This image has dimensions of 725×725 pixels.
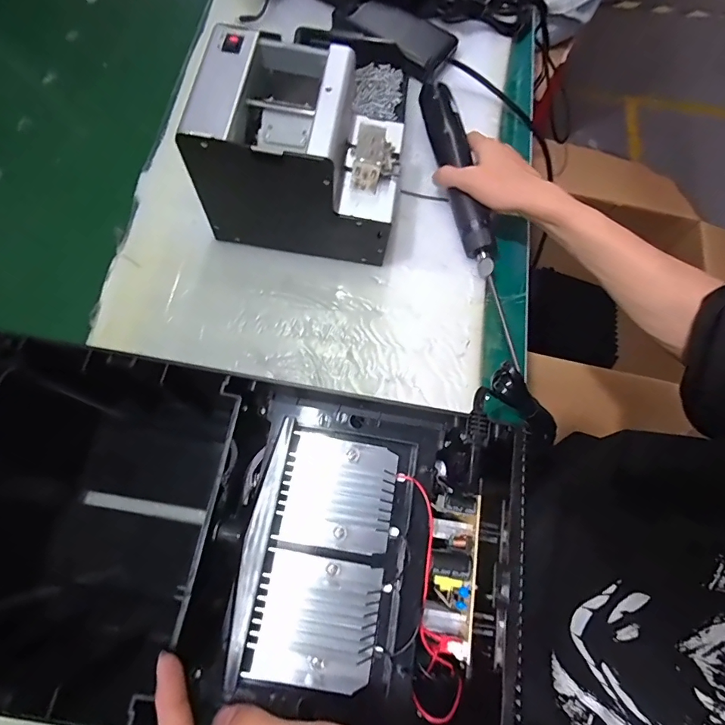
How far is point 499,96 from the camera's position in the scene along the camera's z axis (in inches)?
20.69

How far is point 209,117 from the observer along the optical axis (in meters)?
0.33

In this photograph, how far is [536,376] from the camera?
30.93 inches

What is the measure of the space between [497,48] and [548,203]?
13.12 inches

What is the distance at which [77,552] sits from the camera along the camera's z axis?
1.149 ft

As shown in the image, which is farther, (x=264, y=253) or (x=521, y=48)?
(x=521, y=48)

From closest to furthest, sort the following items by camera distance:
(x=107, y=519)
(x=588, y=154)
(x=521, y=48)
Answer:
(x=107, y=519)
(x=521, y=48)
(x=588, y=154)

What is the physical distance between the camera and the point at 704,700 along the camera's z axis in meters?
0.20

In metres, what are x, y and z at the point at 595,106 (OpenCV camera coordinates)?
(0.777, -0.852, 1.415)

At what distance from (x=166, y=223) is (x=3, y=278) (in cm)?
18.0

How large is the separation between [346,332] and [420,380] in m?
0.09

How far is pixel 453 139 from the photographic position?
0.46 m

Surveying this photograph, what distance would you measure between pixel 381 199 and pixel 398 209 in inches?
3.54

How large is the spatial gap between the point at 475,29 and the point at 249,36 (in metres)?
0.37

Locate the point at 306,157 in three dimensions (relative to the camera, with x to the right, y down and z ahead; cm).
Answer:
(-4.4, -15.8, 32.9)

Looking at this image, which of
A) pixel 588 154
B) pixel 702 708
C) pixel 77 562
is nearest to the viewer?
pixel 702 708

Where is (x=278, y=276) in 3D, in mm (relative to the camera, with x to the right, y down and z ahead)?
(-88, -90, 446)

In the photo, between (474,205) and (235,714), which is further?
(474,205)

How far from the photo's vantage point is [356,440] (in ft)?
0.98

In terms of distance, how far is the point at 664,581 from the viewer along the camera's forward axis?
270 mm

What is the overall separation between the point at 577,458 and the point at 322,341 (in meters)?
0.28

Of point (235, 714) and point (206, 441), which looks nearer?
point (235, 714)

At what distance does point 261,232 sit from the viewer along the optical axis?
1.435ft
